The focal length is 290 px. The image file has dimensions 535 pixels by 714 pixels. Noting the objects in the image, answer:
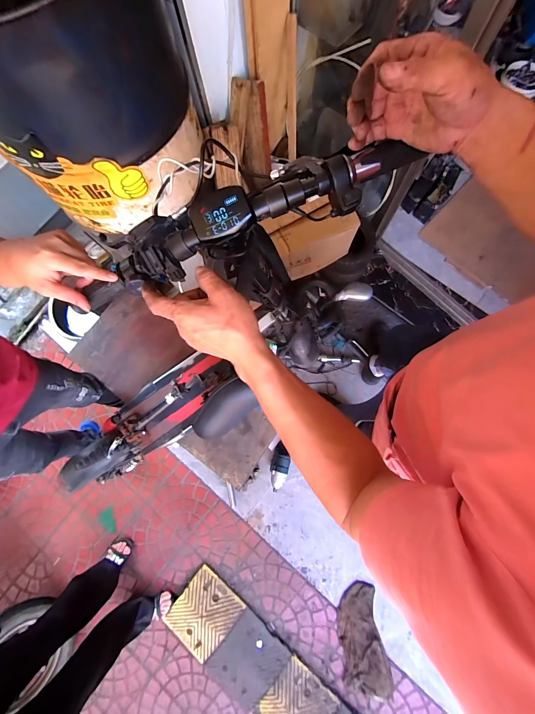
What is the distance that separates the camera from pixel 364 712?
1.22 m

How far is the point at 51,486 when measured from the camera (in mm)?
1466

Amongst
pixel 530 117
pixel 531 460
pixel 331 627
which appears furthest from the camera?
pixel 331 627

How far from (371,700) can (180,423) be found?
136.7 centimetres

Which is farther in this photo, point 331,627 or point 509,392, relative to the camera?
point 331,627

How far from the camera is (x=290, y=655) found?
126.7 cm

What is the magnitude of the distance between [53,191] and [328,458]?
101.1cm

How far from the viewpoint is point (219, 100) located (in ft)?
3.33

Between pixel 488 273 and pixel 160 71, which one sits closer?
pixel 160 71

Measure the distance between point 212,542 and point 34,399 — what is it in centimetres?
98.4

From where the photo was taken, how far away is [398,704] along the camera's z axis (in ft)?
3.94

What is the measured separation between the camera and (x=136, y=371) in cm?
108.3

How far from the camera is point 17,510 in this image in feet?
4.58

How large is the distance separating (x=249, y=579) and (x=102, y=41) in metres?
1.75

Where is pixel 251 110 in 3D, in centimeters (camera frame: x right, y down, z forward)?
(-5.5, -88.4, 100.9)

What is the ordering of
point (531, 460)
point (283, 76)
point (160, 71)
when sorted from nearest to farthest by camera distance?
1. point (531, 460)
2. point (160, 71)
3. point (283, 76)

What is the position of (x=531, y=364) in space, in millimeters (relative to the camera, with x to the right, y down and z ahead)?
(192, 4, 208)

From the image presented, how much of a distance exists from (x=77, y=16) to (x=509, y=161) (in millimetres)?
722

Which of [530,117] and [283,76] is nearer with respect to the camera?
[530,117]

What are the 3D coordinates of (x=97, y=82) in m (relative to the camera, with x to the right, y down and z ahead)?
(-0.345, -0.564, 0.584)

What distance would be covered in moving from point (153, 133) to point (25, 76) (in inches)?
10.50

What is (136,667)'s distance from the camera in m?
1.34

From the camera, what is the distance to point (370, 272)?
4.637 ft
